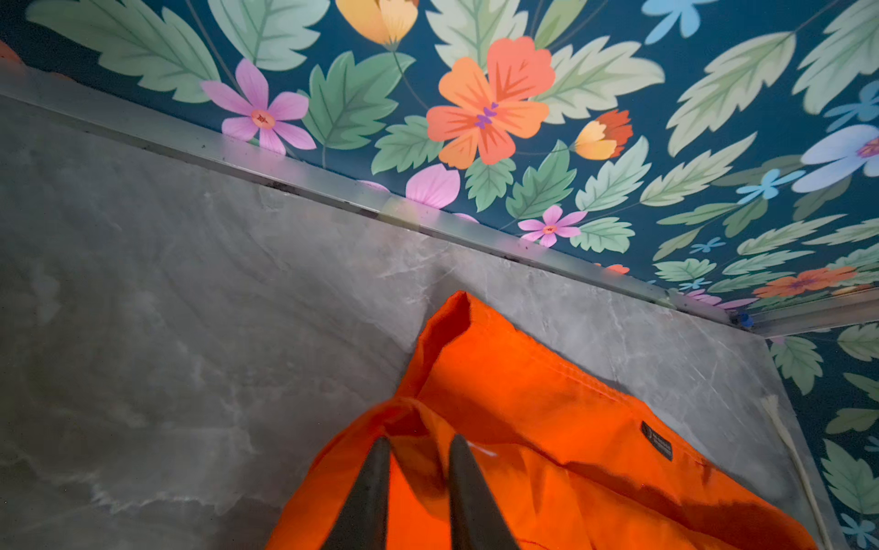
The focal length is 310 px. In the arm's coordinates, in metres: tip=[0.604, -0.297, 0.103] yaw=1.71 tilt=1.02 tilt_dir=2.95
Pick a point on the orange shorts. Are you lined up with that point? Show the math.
Orange shorts: at (596, 480)
Going straight down, the gripper lands at: (347, 453)
Error right in the picture ~ 0.175 m
Error up in the picture ~ -0.018 m
Picture right, in the arm's axes = (cos(yaw), sin(yaw)) = (cos(1.71), sin(1.71)) = (-0.139, 0.990)
Picture up, in the arm's axes = (-sin(yaw), cos(yaw)) = (-0.990, -0.139)
Move = error right * picture right + error up * picture up = 0.175 * (-0.139, 0.990) + (-0.018) * (-0.990, -0.139) = (-0.007, 0.176) m
Goal = tip + move = (0.604, -0.297) + (-0.007, 0.176) = (0.597, -0.121) m
Distance to move = sqrt((-0.007)**2 + 0.176**2) = 0.176 m
Lined up (within 0.02 m)? 0.176 >= 0.02, so no
